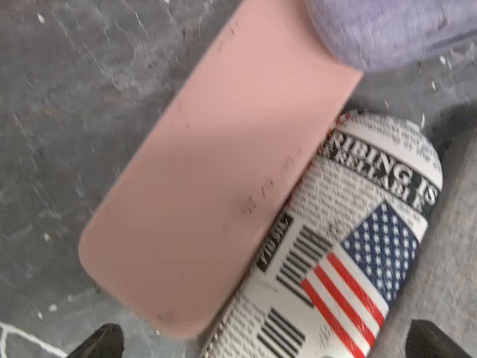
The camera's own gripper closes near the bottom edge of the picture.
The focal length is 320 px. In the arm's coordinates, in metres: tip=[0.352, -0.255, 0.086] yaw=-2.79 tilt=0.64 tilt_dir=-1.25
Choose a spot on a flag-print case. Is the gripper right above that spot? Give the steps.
Flag-print case: at (293, 336)
Where the gripper would land: (264, 311)
Error right in the picture: about 0.013 m
Error up in the picture: about -0.009 m
Picture right, in the arm's axes = (cos(yaw), sin(yaw)) = (cos(-2.79), sin(-2.79)) = (-0.939, -0.344)
Picture up, in the arm's axes = (-sin(yaw), cos(yaw)) = (0.344, -0.939)
Move = error right * picture right + error up * picture up = 0.013 * (-0.939, -0.344) + (-0.009) * (0.344, -0.939) = (-0.015, 0.004) m
New position = tip + move = (0.352, -0.255) + (-0.015, 0.004) = (0.337, -0.251) m
Length of the move = sqrt((-0.015)^2 + 0.004^2) = 0.016 m
Lined up (within 0.02 m)? 0.016 < 0.02, so yes
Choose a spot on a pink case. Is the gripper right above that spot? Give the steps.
Pink case: at (177, 228)
Where the gripper would land: (264, 311)
Error right in the picture: about -0.038 m
Error up in the picture: about 0.032 m
Picture right, in the arm's axes = (cos(yaw), sin(yaw)) = (cos(-2.79), sin(-2.79)) = (-0.939, -0.344)
Picture up, in the arm's axes = (-sin(yaw), cos(yaw)) = (0.344, -0.939)
Move = error right * picture right + error up * picture up = -0.038 * (-0.939, -0.344) + 0.032 * (0.344, -0.939) = (0.047, -0.017) m
New position = tip + move = (0.352, -0.255) + (0.047, -0.017) = (0.399, -0.272) m
Length of the move = sqrt(0.047^2 + (-0.017)^2) = 0.050 m
Lined up (within 0.02 m)? 0.050 >= 0.02, so no
